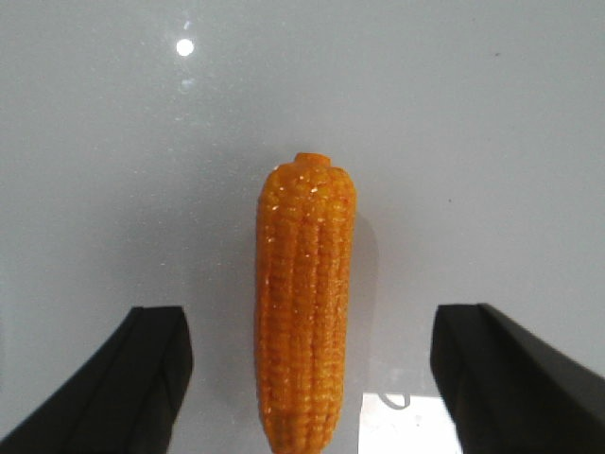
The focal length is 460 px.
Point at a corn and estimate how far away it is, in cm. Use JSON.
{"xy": [305, 218], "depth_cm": 19.8}
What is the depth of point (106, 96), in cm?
25.4
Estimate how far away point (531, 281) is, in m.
0.234
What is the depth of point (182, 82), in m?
0.254
